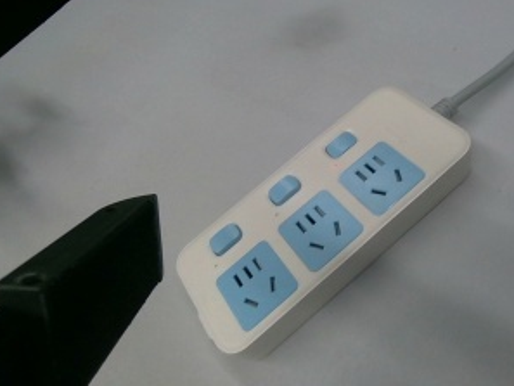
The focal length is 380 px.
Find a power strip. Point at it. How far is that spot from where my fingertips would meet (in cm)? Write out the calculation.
Where the fingertips would meet: pixel (332, 200), depth: about 11.2 cm
Power strip: pixel (282, 251), depth: about 19.3 cm
Forward = object depth - fingertip depth = 19.3 - 11.2 = 8.1 cm
Right of the fingertips: about -1.9 cm
Down from the fingertips: about 3.1 cm
Straight-line distance = sqrt(forward^2 + right^2 + down^2) = sqrt(8.1^2 + (-1.9)^2 + 3.1^2) = 8.9 cm
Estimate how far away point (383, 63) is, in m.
0.28
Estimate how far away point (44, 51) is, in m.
0.47
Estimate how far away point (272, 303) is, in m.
0.18
